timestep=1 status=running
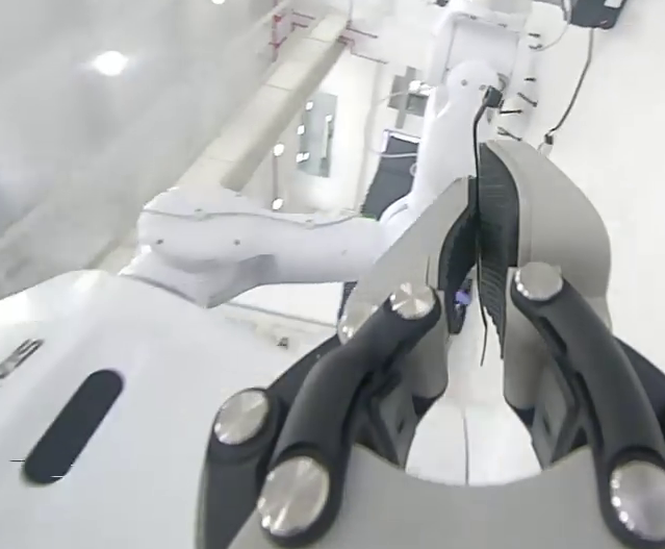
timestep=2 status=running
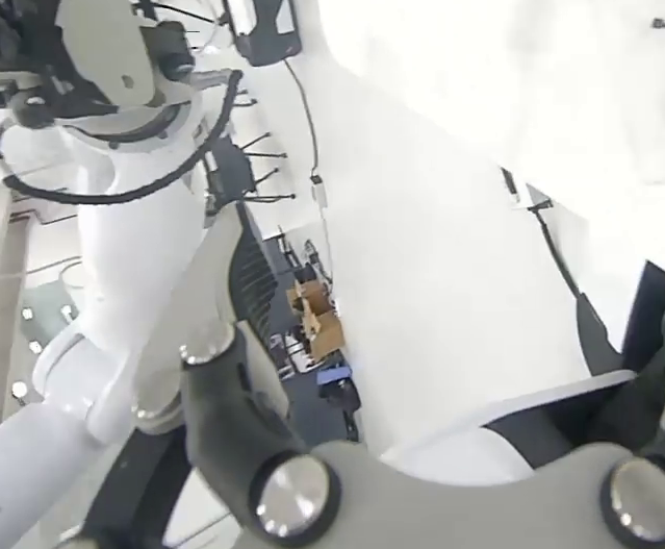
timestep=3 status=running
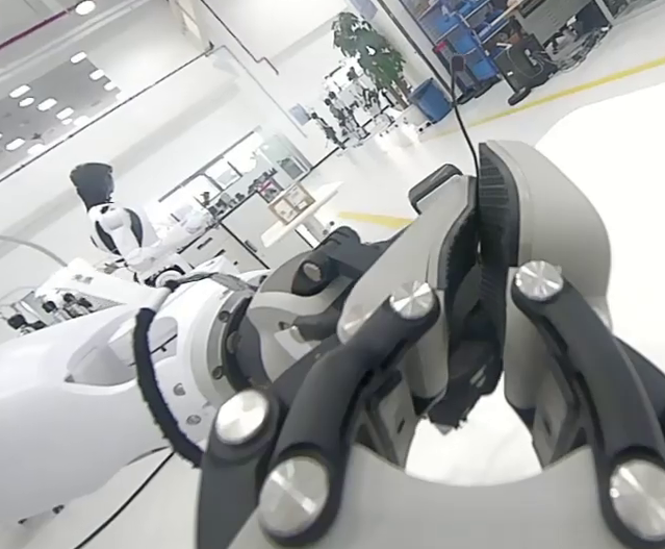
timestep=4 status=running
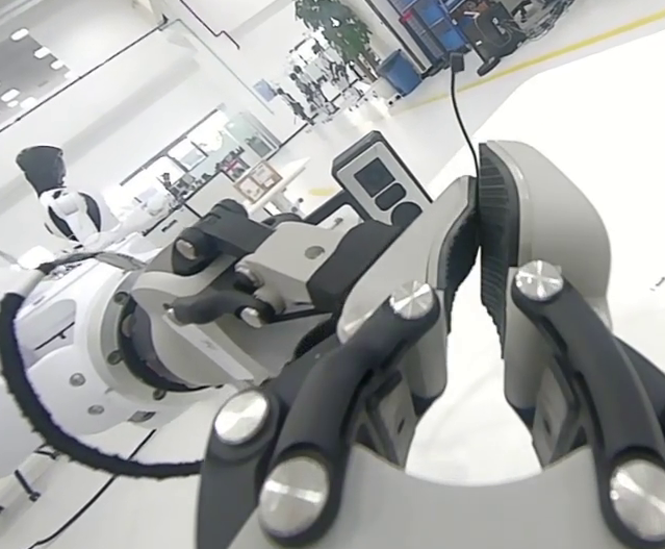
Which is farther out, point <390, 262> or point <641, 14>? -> point <641, 14>
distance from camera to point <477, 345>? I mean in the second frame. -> about 87.5 inches
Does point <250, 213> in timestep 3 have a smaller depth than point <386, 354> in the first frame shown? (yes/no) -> no
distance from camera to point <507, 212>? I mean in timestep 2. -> about 60.2 inches
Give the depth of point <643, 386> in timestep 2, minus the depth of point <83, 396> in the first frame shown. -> 8.1 inches
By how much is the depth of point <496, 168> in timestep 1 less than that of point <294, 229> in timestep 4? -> 2.3 inches
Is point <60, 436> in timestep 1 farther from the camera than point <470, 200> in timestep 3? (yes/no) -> yes
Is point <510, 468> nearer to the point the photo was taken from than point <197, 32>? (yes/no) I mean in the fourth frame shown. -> yes
